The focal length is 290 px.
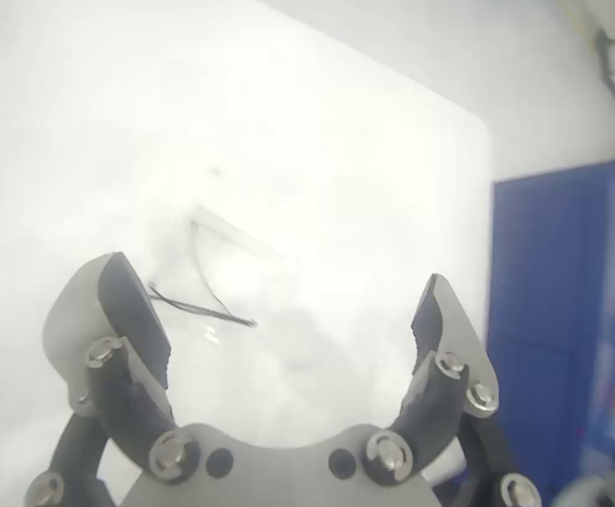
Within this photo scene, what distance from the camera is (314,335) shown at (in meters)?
0.326

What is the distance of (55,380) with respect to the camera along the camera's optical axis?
0.198 meters

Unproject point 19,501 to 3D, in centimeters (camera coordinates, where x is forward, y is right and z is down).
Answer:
(17.9, -22.3, 19.3)

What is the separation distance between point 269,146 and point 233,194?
0.212 ft

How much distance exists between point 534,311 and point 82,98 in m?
0.691

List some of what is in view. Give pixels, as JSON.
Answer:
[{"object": "loose ties", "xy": [196, 306]}]

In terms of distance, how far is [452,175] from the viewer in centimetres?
46.2

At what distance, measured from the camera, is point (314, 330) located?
1.069ft

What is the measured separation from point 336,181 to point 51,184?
0.272 m

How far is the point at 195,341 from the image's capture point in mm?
256

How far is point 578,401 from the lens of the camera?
451mm

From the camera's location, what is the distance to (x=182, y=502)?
0.158 feet

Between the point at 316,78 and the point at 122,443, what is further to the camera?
the point at 316,78

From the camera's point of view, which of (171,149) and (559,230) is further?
(559,230)

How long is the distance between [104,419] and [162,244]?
20.2 cm

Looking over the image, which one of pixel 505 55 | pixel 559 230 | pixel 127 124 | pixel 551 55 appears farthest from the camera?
pixel 551 55

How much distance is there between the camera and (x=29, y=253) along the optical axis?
0.193 metres

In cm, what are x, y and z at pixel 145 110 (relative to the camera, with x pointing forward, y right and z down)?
(23.7, -13.9, -12.4)
